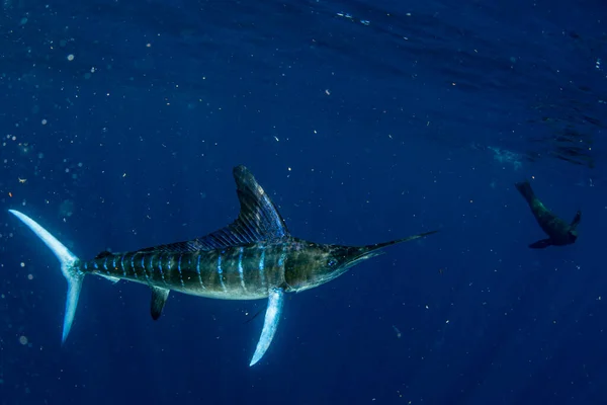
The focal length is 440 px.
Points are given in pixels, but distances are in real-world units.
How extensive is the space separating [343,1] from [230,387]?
13349 mm

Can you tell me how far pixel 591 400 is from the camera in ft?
85.6

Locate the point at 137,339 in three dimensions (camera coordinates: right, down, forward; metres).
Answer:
(-6.35, 5.23, 16.83)

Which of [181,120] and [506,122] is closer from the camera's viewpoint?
[506,122]

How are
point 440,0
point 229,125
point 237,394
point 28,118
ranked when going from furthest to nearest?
point 28,118, point 229,125, point 237,394, point 440,0

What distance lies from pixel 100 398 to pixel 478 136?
2445cm

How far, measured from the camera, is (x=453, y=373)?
21000 millimetres

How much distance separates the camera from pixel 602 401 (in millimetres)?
25828

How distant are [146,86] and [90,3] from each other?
1698cm

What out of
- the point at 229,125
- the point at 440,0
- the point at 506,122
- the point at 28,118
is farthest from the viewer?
the point at 28,118

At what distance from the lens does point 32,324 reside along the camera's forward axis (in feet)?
60.2

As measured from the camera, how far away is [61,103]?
45312mm

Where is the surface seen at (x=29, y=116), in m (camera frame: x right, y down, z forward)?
(-35.03, -10.94, 56.47)

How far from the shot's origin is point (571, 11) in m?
10.4

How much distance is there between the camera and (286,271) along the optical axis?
3.96 metres

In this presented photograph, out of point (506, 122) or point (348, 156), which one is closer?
point (506, 122)

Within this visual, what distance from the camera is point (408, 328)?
2662 centimetres

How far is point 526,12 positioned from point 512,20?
69 centimetres

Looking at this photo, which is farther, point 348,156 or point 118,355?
point 348,156

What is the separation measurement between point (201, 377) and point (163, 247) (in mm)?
12943

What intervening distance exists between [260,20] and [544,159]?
21.7m

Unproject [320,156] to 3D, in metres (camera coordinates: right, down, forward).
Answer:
(2.57, -7.08, 67.81)

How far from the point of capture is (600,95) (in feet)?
50.6
